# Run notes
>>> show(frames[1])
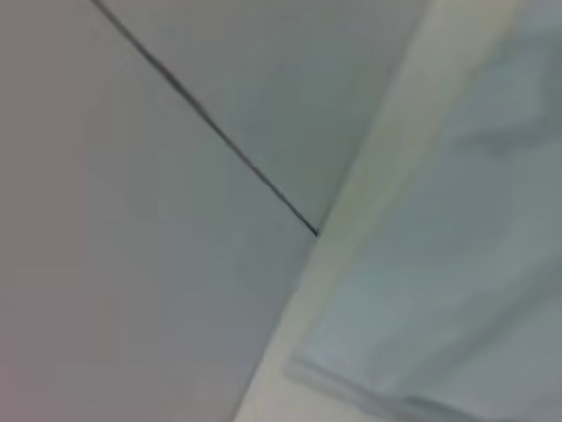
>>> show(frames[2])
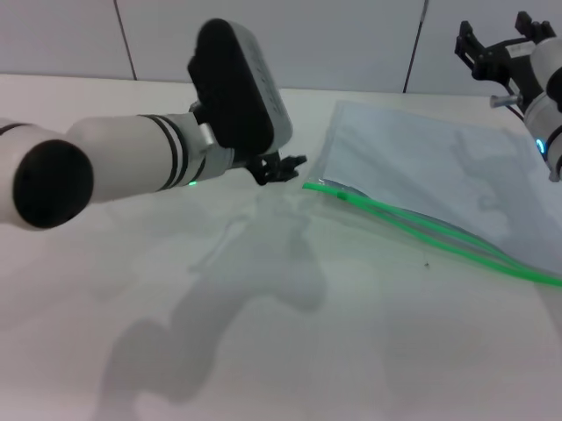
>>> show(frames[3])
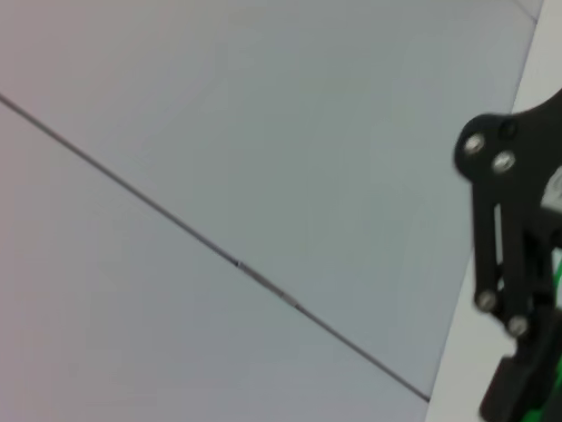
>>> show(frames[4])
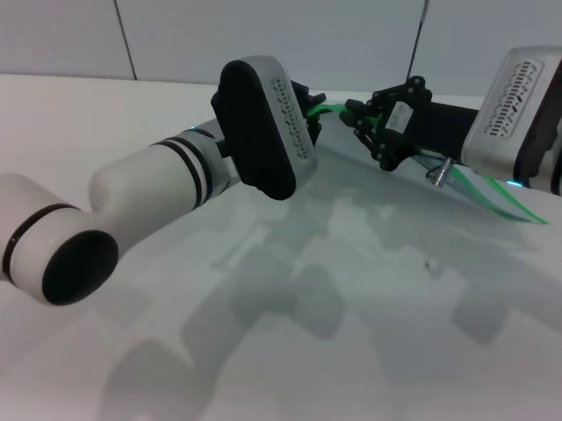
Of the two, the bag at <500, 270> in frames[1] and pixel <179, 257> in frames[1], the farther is pixel <179, 257> in frames[1].
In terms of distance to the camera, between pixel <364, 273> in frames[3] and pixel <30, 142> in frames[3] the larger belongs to pixel <364, 273> in frames[3].
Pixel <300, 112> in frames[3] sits 44.9 cm from the camera.
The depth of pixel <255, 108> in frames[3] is 43.0 cm.
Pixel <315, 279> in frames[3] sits 43.1 cm from the camera.
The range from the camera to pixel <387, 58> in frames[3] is 50.4 cm.
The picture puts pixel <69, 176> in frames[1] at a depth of 34.0 cm.
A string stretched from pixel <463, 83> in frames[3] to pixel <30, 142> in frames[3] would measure 34.4 cm.
